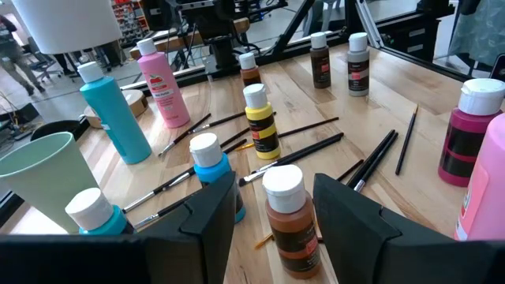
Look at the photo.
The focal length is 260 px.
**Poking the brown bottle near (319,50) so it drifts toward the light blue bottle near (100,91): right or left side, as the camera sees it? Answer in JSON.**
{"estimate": "right"}

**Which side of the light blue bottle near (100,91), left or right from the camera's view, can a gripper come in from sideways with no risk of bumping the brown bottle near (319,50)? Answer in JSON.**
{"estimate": "left"}

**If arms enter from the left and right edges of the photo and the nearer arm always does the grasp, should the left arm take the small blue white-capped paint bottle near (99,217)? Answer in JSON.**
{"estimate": "yes"}

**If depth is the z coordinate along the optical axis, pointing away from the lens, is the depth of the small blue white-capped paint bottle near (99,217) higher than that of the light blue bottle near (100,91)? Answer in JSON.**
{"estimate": "no"}

